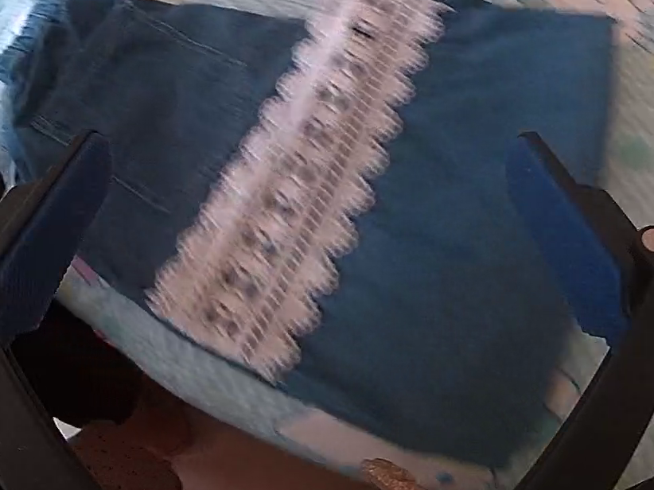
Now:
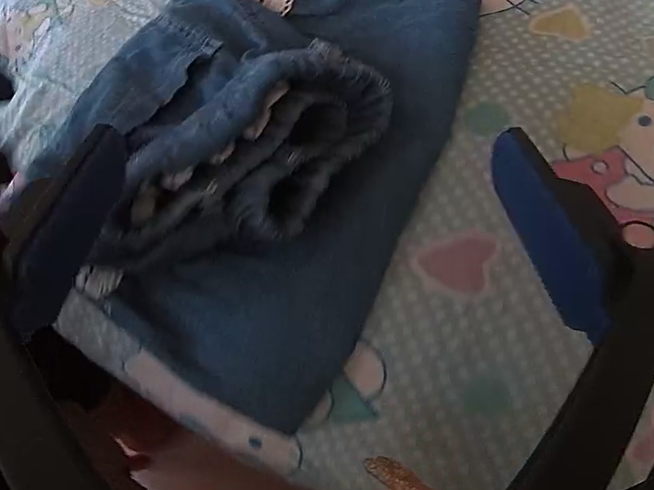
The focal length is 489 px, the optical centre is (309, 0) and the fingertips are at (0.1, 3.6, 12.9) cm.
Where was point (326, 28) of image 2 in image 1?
[468, 53]
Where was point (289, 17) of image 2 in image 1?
[438, 42]
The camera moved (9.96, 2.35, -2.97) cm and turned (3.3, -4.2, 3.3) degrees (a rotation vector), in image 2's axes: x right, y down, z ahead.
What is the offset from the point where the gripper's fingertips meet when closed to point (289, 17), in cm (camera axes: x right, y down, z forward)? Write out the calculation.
Match in image 1: (438, 42)
Lens distortion: small
Corrected for the turn = (438, 42) rotated by (-3.3, 4.2, -3.3) degrees = (481, 63)
Shift in x = 481 - 289 = 192 px
Pixels from centre = 481 - 309 = 172 px
Depth = (focal length * move right - pixels from centre * move ahead) / shift = (489 * 9.96 - 172 * (-2.97)) / 192 = (4870.44 - (-510.84)) / 192 = 5381.28 / 192 = 28.0 cm
Right of the camera = (x - centre x) * depth / focal length = (289 - 309) * 28.0 / 489 = -1.1 cm
Down from the camera = (y - centre y) * depth / focal length = (17 - 0) * 28.0 / 489 = 1.0 cm
Offset = (right, down, depth) - fingertips = (-1.1, 1.0, 28.0) - (0.1, 3.6, 12.9) = (-1.2, -2.6, 15.1) cm
Would the fingertips close on that exact spot? no
